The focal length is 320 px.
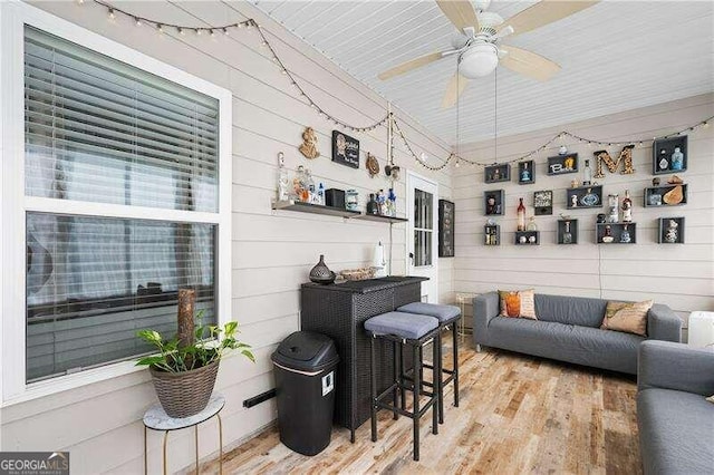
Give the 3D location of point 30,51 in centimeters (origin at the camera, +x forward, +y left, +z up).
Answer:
(132, 136, 77)

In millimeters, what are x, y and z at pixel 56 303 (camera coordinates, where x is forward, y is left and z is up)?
(1381, 1308, -289)

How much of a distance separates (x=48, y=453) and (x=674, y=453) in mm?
2601

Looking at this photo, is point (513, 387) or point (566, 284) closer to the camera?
point (513, 387)

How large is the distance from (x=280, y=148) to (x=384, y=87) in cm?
153

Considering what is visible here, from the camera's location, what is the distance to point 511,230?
176 inches

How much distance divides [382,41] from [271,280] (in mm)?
2046

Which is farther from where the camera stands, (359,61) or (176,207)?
(359,61)

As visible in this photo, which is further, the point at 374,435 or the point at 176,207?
the point at 374,435

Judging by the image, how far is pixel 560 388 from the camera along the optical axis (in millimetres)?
2914

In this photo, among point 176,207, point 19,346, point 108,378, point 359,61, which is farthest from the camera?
point 359,61

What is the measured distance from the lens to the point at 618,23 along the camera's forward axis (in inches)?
90.1

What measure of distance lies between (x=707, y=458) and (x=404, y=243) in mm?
2772

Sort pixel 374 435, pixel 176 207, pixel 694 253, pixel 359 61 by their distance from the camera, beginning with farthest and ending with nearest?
pixel 694 253, pixel 359 61, pixel 374 435, pixel 176 207

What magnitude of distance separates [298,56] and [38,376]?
2.44 metres

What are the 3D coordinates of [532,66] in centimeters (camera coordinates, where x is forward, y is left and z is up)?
(225, -125, 122)

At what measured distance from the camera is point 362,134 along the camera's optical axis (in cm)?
312

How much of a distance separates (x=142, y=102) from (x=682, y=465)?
9.47ft

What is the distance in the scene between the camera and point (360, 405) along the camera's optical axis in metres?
2.21

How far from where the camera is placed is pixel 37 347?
1.33m

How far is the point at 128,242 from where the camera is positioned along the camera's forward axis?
1.60m

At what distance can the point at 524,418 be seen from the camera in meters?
2.39

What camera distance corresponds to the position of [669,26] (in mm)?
2320
